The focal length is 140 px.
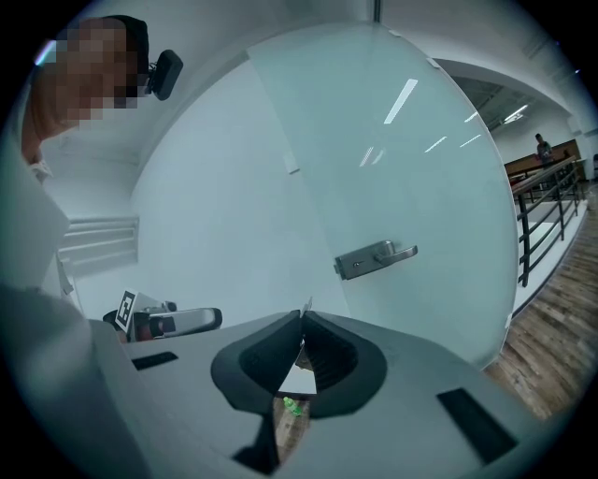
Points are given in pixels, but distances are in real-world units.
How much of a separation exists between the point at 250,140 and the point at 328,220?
49.7 cm

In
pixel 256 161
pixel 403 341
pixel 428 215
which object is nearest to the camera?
pixel 403 341

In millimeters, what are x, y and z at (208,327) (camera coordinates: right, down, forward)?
(-116, 111, 142)

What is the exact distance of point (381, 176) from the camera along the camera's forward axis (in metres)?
0.365

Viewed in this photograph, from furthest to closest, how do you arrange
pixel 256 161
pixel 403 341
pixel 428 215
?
pixel 256 161 → pixel 428 215 → pixel 403 341

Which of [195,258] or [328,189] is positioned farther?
[195,258]

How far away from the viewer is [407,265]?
14.19 inches

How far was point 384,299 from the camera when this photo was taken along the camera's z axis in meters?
0.382

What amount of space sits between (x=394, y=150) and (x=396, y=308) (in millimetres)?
500

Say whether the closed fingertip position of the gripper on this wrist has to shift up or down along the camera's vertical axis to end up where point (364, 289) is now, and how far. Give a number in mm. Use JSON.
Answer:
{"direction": "down", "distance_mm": 97}

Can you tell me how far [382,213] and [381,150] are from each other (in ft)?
0.671

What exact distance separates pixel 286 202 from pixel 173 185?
0.823 m

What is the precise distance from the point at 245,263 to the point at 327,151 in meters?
0.498

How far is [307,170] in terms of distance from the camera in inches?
16.21

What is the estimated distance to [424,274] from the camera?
13.66 inches

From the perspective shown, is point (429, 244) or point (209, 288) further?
point (209, 288)

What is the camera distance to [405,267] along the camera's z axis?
14.29 inches

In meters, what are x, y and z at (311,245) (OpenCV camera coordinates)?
(0.034, 0.017, 0.444)

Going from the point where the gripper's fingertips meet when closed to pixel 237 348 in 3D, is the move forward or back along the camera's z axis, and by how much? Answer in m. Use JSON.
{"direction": "back", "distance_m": 0.058}

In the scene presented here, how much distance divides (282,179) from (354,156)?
25.2 cm

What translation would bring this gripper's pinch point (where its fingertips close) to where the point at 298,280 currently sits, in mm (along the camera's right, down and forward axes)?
(-1, 82, 357)

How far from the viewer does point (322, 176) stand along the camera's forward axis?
0.401 m

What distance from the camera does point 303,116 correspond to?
416 mm

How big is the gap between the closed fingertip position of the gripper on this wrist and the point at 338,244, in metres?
0.312

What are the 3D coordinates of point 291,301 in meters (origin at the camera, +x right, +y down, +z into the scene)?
(-0.031, 0.219, 0.477)

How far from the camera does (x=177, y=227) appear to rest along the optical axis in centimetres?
66.0

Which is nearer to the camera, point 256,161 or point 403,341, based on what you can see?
point 403,341
